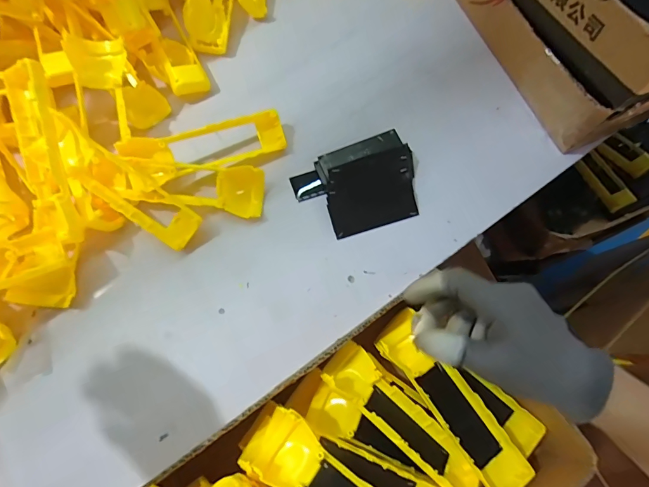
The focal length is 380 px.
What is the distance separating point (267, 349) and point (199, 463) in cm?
12.4

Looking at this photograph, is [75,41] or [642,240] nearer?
[75,41]

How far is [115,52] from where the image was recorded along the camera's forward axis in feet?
1.252

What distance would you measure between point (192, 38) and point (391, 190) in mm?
290

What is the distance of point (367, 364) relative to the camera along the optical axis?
1.190 ft

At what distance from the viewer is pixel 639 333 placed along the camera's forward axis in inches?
20.21

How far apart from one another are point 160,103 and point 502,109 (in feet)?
1.305

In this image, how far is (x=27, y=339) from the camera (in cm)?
36.4

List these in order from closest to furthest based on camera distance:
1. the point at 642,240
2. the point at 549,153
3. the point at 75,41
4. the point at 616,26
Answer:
the point at 616,26
the point at 75,41
the point at 549,153
the point at 642,240

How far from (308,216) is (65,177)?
0.749ft

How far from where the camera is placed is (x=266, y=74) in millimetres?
469

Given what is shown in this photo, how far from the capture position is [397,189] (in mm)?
406

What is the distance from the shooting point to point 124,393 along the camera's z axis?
359mm

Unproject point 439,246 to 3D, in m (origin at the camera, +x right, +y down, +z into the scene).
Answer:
(0.120, 0.003, 0.400)

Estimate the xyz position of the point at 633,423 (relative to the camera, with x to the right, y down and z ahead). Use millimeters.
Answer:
(208, 121, 258)

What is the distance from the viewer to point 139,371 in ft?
1.195

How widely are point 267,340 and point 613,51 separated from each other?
15.95 inches

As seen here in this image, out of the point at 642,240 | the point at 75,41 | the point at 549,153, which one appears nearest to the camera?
the point at 75,41

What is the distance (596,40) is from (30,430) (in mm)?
618

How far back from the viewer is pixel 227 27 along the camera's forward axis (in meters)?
0.452

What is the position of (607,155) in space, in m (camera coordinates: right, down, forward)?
(0.480, -0.150, 0.650)

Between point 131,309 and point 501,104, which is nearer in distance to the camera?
point 131,309

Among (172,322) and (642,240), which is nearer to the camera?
(172,322)
